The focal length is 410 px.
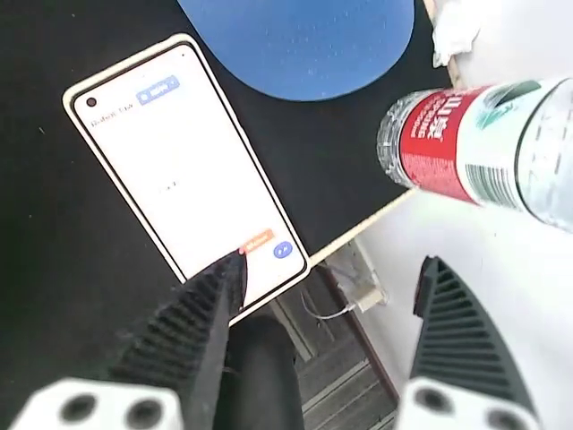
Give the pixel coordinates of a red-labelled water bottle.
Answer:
(465,143)

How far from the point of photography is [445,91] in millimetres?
242

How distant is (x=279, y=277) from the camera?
0.27 metres

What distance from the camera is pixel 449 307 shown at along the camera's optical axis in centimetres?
10.1

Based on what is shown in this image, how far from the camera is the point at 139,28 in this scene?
21.6 centimetres

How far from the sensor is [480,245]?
42.5cm

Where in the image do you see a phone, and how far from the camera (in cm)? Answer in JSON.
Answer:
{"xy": [179, 152], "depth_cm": 23.2}

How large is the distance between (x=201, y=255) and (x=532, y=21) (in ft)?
0.79

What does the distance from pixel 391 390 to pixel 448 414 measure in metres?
1.36

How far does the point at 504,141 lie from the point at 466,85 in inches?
6.13

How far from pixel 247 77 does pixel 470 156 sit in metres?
0.13

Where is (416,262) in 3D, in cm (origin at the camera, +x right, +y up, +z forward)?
(19.8, -7.5, 59.8)

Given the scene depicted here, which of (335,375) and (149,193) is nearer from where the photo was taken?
(149,193)

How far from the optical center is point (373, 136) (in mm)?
284

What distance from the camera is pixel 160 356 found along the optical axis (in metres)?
0.09

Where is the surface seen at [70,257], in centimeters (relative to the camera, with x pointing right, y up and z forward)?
(-11.9, -2.6, 22.9)

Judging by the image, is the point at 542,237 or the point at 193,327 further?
the point at 542,237

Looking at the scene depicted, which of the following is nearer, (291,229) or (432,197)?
(291,229)

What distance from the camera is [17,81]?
20.3cm
